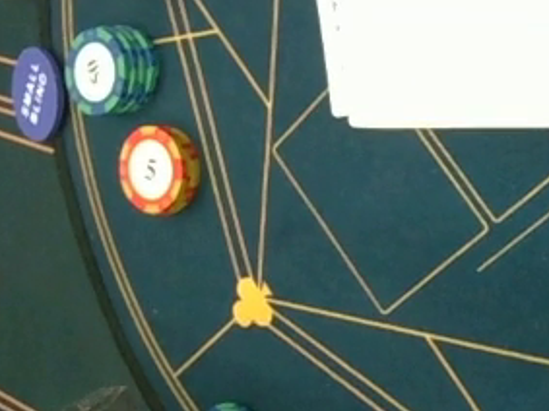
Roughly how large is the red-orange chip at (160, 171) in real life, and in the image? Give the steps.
Physical size ≈ 4.0 cm
Edges: (160, 125), (160, 214)
Size in the image = 214 - 125 = 89 px
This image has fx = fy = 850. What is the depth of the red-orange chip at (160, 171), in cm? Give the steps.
Depth = focal length · physical size / size in the image = 850 · 4.0 / 89 = 38.2 cm
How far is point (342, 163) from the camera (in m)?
0.351
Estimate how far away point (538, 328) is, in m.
0.318
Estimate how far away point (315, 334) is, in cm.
37.0
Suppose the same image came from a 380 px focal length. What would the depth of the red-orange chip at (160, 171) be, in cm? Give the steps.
Depth = focal length · physical size / size in the image = 380 · 4.0 / 89 = 17.1 cm
